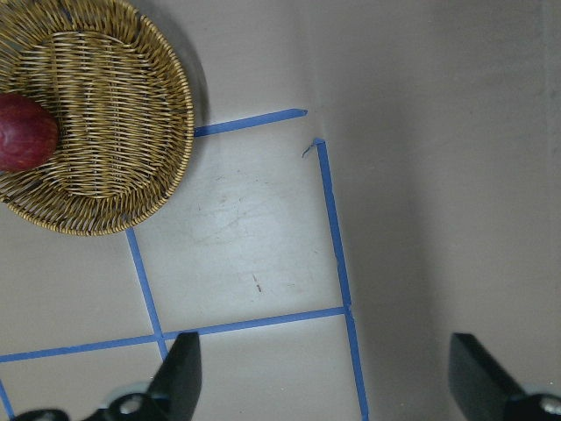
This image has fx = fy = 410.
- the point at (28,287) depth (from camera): 50 cm
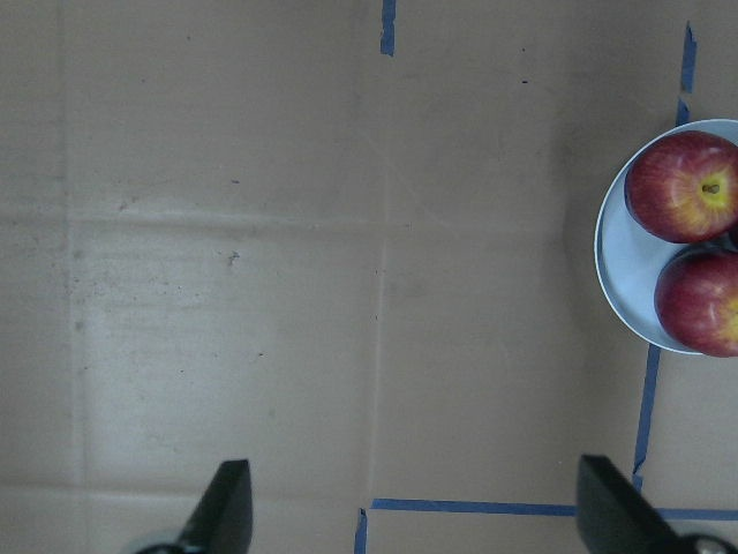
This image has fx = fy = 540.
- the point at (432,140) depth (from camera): 42 cm
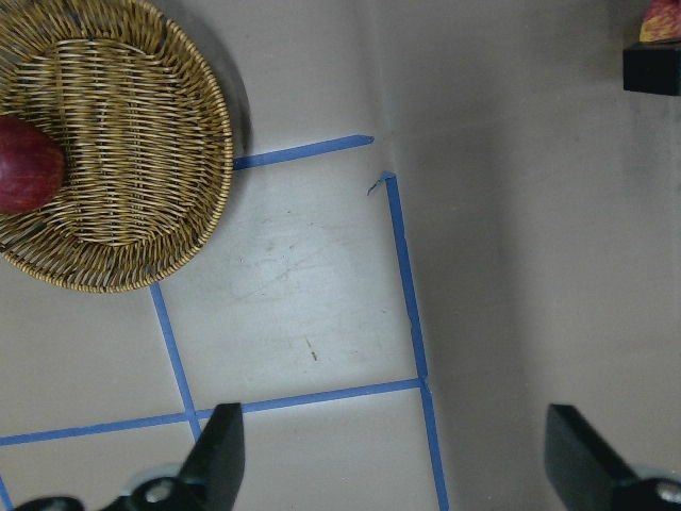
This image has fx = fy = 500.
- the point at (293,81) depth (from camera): 41 cm
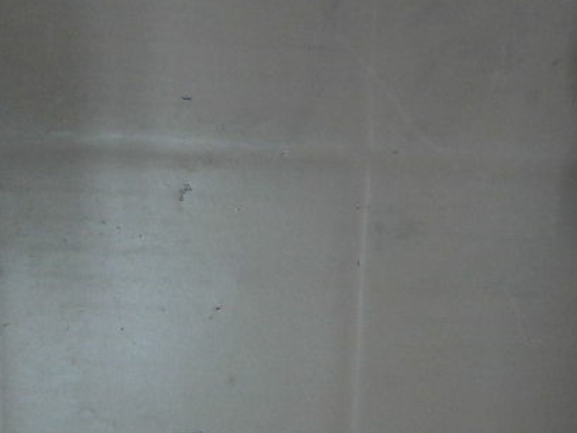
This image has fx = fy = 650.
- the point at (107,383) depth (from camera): 46 cm
